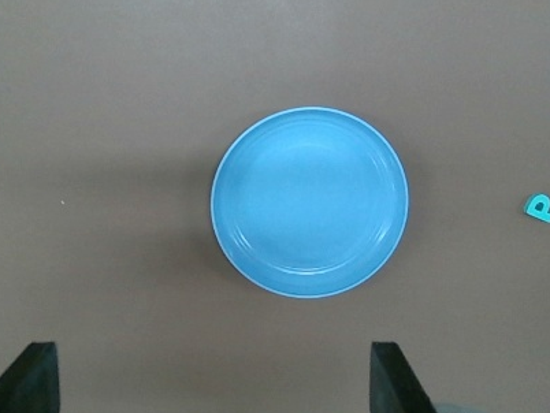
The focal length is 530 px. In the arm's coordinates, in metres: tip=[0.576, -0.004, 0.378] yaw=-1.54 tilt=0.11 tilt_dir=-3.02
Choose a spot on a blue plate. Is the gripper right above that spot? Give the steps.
Blue plate: pixel (309, 194)
Spot straight below the gripper: (234, 146)
Error right in the image: about 0.075 m
Error up in the image: about -0.054 m
Image right, in the arm's axes = (cos(yaw), sin(yaw)) = (cos(-1.54), sin(-1.54)) = (0.031, -1.000)
Image up, in the arm's axes = (-sin(yaw), cos(yaw)) = (1.000, 0.031)
Move = error right * image right + error up * image up = 0.075 * (0.031, -1.000) + (-0.054) * (1.000, 0.031) = (-0.052, -0.077) m
Target = tip + move = (0.576, -0.004) + (-0.052, -0.077) = (0.524, -0.081) m
Distance to move = sqrt((-0.052)^2 + (-0.077)^2) = 0.093 m
Lined up (within 0.02 m)? 0.093 >= 0.02, so no
